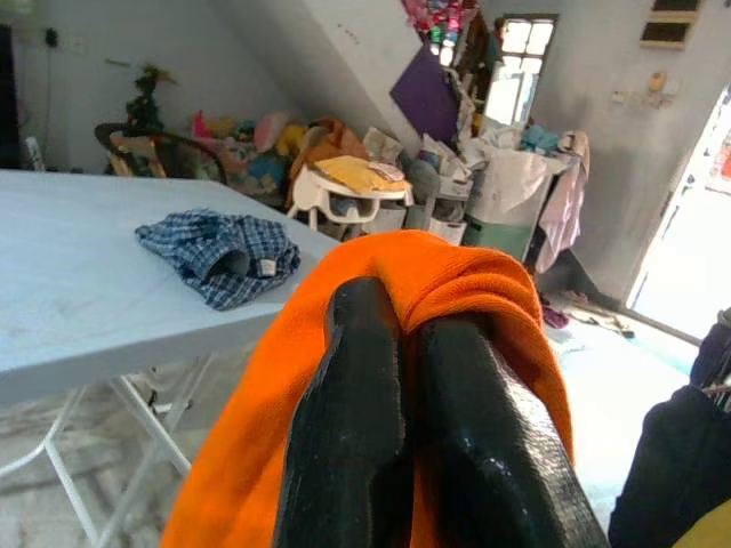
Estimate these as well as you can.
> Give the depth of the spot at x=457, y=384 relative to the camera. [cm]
Roughly 6.2 centimetres from the viewpoint.
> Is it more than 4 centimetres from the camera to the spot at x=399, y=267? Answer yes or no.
yes
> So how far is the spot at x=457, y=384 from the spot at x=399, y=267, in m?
It's about 0.030 metres.
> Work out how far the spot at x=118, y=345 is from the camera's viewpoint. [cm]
It's about 52.7 centimetres away.
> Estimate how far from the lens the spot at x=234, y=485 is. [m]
Close to 0.104 metres.
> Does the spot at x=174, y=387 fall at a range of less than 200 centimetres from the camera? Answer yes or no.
yes
